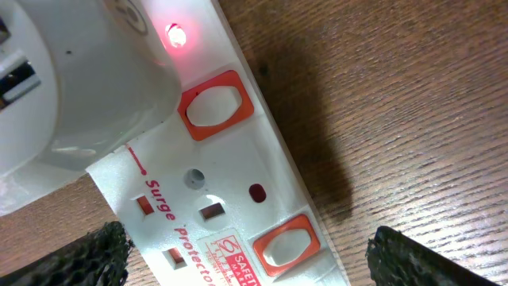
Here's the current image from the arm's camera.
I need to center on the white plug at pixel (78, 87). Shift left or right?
left
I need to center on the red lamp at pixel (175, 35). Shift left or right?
left
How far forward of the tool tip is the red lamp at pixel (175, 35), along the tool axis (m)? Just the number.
0.009
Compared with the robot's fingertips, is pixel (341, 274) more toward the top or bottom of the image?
bottom
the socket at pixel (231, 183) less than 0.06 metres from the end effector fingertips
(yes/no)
yes
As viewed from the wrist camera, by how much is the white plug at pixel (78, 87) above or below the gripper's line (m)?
up 0.060
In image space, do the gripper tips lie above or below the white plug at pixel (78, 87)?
below
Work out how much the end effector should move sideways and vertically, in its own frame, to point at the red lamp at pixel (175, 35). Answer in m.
left 0.022 / up 0.068
